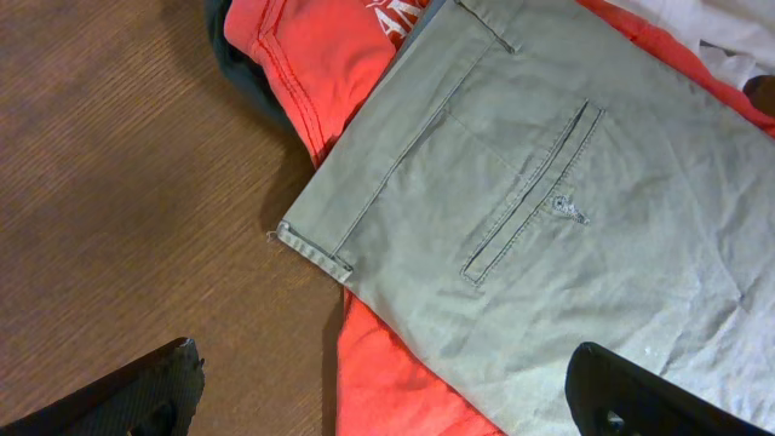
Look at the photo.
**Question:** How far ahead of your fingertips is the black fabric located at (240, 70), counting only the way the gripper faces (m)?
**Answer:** Approximately 0.15 m.

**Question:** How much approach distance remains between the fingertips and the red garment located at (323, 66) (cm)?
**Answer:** 16 cm.

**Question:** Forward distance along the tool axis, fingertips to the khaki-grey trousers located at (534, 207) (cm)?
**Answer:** I'd say 15 cm.

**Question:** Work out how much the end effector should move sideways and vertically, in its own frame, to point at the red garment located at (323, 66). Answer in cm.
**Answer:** The gripper should go 3 cm left and 6 cm up.

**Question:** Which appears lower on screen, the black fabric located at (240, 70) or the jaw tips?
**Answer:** The jaw tips are lower in the image.

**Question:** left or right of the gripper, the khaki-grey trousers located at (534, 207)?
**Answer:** That's right.

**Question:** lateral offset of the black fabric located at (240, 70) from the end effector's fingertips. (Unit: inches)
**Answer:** My estimate is 3 in left.

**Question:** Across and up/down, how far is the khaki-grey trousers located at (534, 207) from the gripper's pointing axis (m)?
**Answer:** It's 0.09 m right and 0.02 m down.

